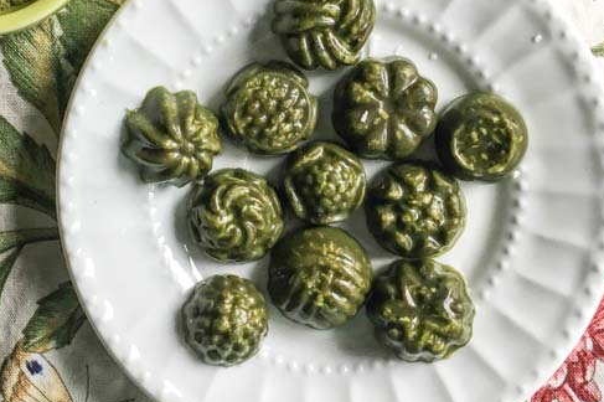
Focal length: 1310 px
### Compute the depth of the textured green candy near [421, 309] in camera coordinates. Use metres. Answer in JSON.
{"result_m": 0.394}

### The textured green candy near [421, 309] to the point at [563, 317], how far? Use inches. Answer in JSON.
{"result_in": 1.8}

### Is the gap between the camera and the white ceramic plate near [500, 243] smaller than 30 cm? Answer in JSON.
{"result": false}

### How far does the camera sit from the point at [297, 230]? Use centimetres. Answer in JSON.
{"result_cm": 40.8}

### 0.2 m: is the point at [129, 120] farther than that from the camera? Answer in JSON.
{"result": true}

